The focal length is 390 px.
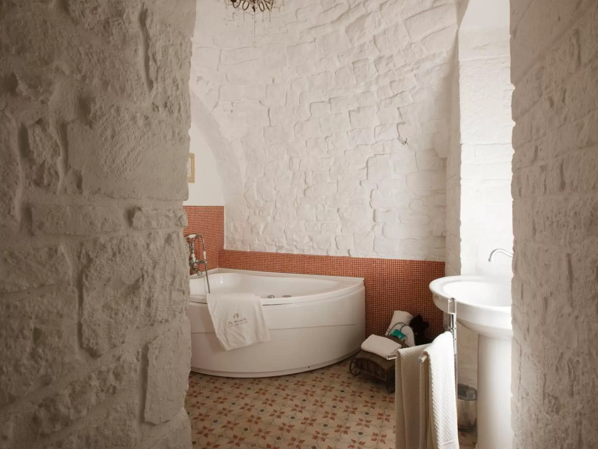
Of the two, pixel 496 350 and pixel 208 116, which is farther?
pixel 208 116

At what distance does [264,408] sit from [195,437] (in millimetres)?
505

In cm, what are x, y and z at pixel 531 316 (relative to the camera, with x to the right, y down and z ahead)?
(76, 30, 129)

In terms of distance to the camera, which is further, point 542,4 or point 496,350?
point 496,350

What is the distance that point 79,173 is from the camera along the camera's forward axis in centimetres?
70

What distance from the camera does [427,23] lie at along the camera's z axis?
287 centimetres

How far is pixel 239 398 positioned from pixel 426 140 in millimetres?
2522

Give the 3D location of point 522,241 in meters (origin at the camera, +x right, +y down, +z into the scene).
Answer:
(0.79, 0.06, 1.40)

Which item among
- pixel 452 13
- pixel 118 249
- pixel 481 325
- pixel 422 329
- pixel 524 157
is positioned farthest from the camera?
pixel 422 329

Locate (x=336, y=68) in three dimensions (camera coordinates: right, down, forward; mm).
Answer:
(323, -1356, 3395)

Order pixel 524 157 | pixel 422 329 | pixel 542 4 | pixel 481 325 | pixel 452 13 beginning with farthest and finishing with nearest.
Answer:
pixel 422 329, pixel 452 13, pixel 481 325, pixel 524 157, pixel 542 4

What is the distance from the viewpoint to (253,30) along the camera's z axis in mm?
3349

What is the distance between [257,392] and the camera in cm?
287

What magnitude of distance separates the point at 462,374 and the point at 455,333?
1.00m

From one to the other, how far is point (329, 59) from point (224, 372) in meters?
2.72

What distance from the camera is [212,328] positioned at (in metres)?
3.08

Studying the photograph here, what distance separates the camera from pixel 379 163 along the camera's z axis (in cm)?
356

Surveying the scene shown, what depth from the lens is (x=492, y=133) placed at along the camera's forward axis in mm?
2702

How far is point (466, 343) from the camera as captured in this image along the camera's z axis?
281 cm

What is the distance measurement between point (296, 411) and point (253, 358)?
61 centimetres

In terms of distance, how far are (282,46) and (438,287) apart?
2406 millimetres

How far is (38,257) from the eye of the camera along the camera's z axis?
63 centimetres

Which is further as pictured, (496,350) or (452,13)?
(452,13)
